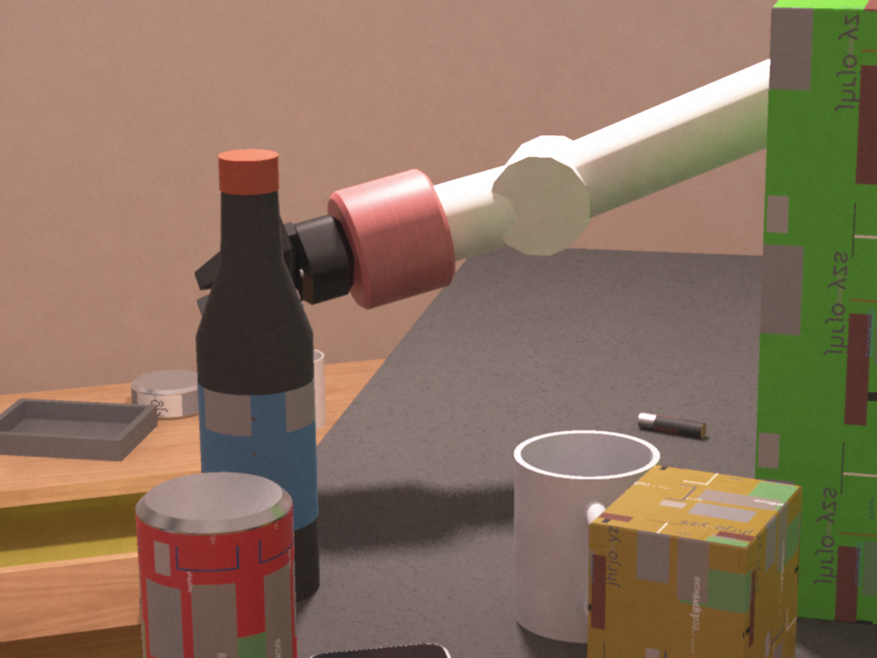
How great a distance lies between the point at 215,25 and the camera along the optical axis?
12.357ft

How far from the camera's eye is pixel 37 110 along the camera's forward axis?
146.17 inches

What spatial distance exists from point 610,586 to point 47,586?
1.177 meters

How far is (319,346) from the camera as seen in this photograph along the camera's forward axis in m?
3.990

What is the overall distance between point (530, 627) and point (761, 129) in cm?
31.2

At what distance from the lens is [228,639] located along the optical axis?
84.2 cm

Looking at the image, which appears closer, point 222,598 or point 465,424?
point 222,598

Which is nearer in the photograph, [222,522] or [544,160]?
[222,522]

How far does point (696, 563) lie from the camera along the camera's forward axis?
786mm

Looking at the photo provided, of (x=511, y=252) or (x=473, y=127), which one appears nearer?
(x=511, y=252)

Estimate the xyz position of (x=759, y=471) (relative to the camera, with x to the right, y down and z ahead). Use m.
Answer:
(0.160, 0.071, 1.013)

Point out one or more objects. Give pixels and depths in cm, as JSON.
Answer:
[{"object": "battery", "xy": [671, 425], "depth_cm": 130.2}]

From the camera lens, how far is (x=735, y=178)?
4157 mm

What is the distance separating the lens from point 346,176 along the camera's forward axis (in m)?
3.916

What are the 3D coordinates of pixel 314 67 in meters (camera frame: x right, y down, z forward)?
(-0.234, -0.495, 3.842)

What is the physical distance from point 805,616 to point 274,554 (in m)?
0.317

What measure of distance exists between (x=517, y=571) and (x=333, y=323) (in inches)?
117.29

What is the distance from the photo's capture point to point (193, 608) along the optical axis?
0.838 meters
